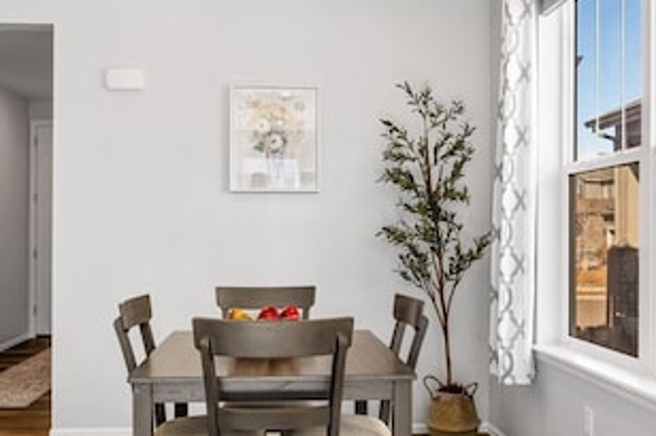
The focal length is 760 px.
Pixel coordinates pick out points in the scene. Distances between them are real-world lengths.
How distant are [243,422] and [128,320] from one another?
830 millimetres

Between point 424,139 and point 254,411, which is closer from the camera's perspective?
point 254,411

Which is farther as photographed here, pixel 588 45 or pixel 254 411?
pixel 588 45

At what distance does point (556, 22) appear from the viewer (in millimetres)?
3760

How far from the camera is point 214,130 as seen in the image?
170 inches

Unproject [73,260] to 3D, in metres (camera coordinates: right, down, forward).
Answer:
(-1.43, 0.24, 4.22)

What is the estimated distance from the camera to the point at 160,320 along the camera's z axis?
4241 mm

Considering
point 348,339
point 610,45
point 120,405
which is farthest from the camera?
point 120,405

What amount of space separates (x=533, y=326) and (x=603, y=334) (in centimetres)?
41

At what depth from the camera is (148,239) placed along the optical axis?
14.0 feet

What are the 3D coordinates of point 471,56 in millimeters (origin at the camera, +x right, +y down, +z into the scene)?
(834, -937, 4440)

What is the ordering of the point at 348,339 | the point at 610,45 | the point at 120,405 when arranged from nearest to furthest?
the point at 348,339
the point at 610,45
the point at 120,405

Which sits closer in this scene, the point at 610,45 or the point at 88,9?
the point at 610,45

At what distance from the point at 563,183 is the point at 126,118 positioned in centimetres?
238

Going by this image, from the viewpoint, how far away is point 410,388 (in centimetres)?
234

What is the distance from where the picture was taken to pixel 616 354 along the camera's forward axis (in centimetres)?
315

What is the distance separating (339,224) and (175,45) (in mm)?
1376

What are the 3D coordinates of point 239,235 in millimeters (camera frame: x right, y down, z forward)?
(-504, 100, 4306)

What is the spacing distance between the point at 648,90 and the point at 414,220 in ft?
5.63

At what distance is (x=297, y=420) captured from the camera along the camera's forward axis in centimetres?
210

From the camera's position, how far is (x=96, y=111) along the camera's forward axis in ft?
14.0

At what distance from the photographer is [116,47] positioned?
4280 millimetres

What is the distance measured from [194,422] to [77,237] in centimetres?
190
